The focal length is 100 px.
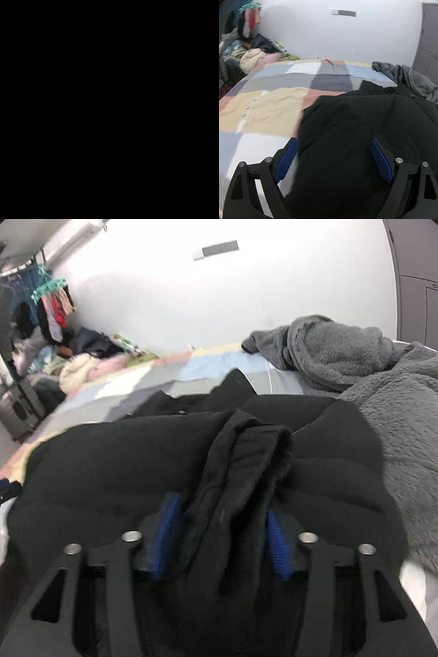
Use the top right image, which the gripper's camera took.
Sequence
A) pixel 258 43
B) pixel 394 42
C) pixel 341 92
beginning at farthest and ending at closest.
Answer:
pixel 394 42 → pixel 258 43 → pixel 341 92

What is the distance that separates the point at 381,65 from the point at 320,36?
1111 millimetres

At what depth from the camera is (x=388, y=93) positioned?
315 mm

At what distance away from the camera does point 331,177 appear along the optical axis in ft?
0.324

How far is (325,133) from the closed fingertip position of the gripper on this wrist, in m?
0.023

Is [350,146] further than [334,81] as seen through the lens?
No

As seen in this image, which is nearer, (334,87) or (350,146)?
(350,146)

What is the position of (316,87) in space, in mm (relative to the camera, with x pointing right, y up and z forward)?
(-49, 89, 409)

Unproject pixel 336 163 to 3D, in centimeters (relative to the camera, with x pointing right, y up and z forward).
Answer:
(0.9, -6.3, 11.1)

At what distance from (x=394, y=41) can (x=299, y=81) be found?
164.5 centimetres

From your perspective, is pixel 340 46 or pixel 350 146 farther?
pixel 340 46

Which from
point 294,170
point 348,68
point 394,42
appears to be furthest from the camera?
point 394,42

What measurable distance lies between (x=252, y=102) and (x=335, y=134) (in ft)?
1.218

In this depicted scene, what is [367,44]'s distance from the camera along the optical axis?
1.257 metres

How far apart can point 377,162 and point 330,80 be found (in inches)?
16.29

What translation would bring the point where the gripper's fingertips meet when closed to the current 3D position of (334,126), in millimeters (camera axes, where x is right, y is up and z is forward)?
(3, 11, 24)

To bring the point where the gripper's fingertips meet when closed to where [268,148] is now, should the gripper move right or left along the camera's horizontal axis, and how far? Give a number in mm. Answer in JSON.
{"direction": "left", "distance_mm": 155}

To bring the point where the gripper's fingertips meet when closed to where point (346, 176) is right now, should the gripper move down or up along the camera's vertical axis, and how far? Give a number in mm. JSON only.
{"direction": "down", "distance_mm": 37}

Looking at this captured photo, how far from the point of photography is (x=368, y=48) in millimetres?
1294

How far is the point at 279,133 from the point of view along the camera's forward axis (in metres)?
0.251

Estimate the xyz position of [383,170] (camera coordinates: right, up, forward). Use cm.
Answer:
(4.7, -5.3, 6.8)

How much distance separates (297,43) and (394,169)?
169.2 cm

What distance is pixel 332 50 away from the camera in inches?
53.86

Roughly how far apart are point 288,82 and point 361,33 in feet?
4.513

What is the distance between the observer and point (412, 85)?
1.273 ft

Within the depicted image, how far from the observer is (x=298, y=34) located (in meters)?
1.183

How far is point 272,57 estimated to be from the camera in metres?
1.111
